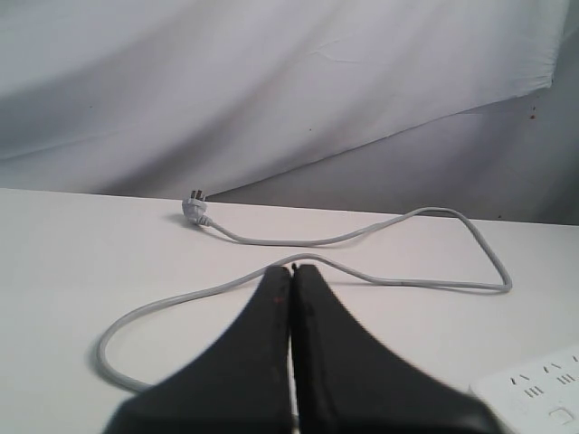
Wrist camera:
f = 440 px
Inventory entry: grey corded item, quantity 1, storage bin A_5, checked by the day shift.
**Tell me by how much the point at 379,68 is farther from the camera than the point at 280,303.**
Just about 87 cm.

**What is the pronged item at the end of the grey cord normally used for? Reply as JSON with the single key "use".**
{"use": "connecting to a wall socket for electricity"}

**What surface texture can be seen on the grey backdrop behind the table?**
Soft wrinkles and folds

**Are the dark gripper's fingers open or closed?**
The gripper's fingers are closed.

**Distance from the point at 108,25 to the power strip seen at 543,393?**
Approximately 88 cm.

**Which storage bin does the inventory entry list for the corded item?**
The entry lists storage bin A_5.

